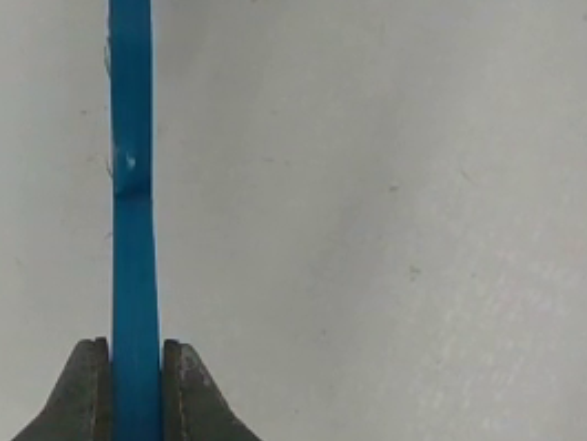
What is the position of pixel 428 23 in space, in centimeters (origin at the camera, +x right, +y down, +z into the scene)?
(4.7, -7.2, 32.7)

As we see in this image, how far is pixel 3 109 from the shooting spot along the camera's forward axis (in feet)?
1.119

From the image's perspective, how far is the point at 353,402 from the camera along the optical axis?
0.347m

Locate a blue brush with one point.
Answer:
(134,151)

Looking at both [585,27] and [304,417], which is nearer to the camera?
[585,27]

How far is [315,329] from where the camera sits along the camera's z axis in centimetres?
34.4

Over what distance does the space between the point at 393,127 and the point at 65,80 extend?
129 mm

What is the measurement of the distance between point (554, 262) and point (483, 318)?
32 millimetres

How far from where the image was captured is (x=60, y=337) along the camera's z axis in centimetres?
35.2

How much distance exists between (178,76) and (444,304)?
0.134 meters

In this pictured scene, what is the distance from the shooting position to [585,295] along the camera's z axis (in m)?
0.336

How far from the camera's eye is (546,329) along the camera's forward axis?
0.338m

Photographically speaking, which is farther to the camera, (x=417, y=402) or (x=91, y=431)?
(x=417, y=402)

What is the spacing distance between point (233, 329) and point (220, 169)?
0.210ft

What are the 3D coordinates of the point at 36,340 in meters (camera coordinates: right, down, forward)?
(-0.109, 0.050, 0.352)

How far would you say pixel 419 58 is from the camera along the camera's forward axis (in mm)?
329

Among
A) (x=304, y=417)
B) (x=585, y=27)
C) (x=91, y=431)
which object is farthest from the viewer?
(x=304, y=417)

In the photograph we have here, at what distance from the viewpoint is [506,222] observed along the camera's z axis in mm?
334
